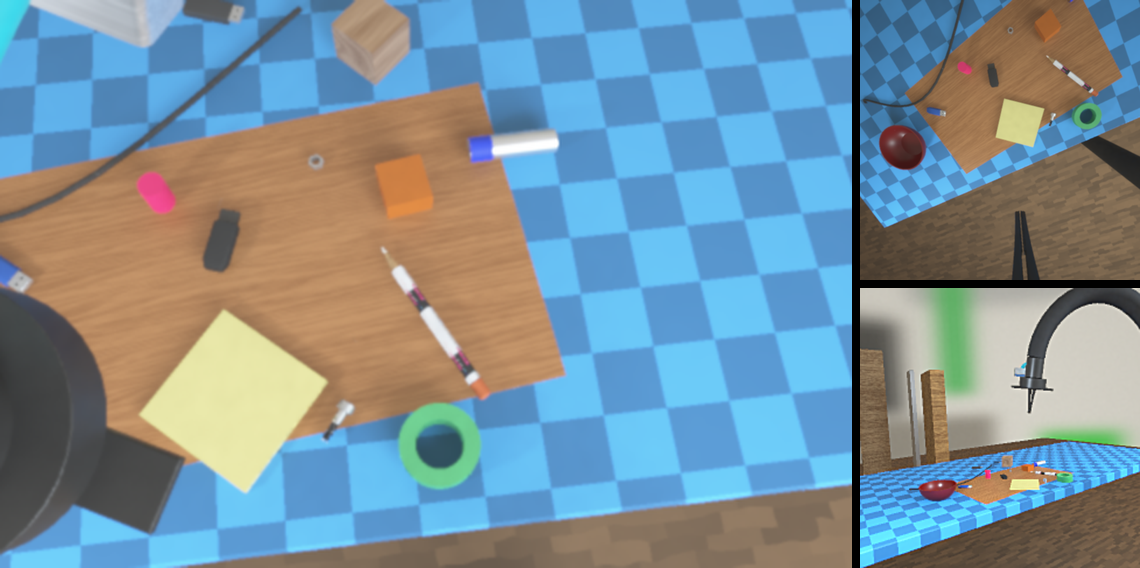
* **the surface at x=969, y=252 depth beyond the tile at x=1019, y=122:** 0.972 meters
* **depth to the bolt at x=1052, y=118:** 0.329 meters
* **the cap at x=964, y=67 vs the USB stick at x=936, y=111 closest:** The cap
* **the plug at x=992, y=75 z distance from camera:** 0.327 meters
* **the block at x=1047, y=25 camera distance:** 0.280 meters
* **the surface at x=911, y=270 rearward offset from the surface at x=1099, y=73:** 1.177 meters
* **point-to-point distance the surface at x=969, y=252–the plug at x=992, y=75:** 1.472 meters
* **which farther the surface at x=1066, y=209 vs the pencil at x=1073, y=76:** The surface at x=1066, y=209
